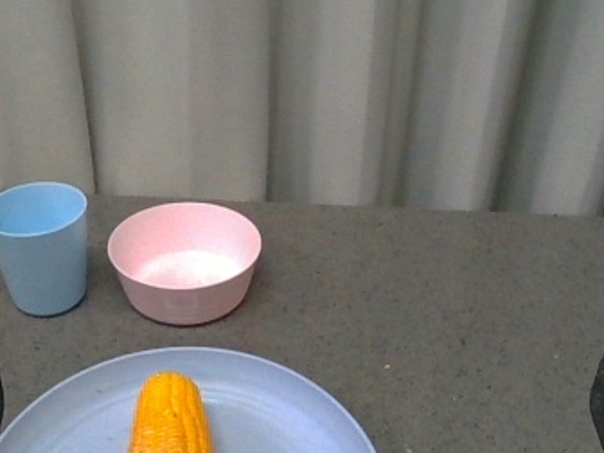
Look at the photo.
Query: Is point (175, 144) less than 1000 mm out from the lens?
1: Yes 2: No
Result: 1: Yes
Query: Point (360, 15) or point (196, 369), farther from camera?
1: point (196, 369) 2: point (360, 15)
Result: 2: point (360, 15)
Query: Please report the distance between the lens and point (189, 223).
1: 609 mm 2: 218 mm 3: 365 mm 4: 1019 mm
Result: 1: 609 mm
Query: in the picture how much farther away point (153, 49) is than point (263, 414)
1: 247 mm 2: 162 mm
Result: 2: 162 mm
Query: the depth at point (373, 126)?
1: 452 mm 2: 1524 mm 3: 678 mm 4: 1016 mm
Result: 3: 678 mm
